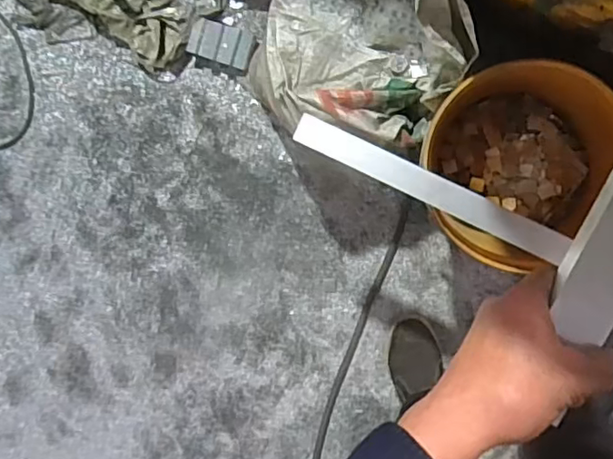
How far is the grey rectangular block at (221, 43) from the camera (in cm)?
119.1
